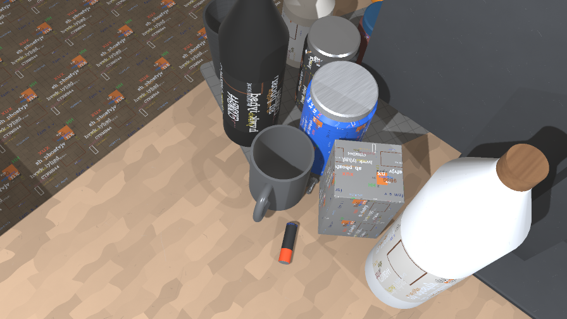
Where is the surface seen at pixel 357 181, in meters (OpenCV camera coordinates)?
(0.079, 0.024, 0.537)

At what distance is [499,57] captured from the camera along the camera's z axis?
47.3 cm

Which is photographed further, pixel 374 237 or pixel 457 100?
pixel 374 237

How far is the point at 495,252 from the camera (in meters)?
0.398

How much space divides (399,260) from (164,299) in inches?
10.88

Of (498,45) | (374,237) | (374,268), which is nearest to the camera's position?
(498,45)

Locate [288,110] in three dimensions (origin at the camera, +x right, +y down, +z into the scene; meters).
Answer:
(0.008, -0.070, 0.718)

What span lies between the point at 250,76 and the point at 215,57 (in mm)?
156

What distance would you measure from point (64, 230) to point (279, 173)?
0.906ft

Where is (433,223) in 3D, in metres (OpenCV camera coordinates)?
(0.122, 0.052, 0.410)

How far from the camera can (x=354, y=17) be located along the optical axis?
805 mm

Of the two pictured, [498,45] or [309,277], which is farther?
[309,277]

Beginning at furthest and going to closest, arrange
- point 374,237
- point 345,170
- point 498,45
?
point 374,237
point 345,170
point 498,45

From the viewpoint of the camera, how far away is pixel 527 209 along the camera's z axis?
383mm

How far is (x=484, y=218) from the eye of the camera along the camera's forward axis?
38.0 centimetres

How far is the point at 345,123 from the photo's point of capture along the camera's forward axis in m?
0.555

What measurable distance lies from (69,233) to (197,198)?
6.23 inches

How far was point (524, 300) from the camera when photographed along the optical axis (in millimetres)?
613

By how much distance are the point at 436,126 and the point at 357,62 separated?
14.5 centimetres

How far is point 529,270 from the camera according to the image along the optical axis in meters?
0.630

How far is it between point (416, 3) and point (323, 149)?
198 mm

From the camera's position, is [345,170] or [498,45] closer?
[498,45]

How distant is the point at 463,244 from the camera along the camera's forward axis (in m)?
0.398
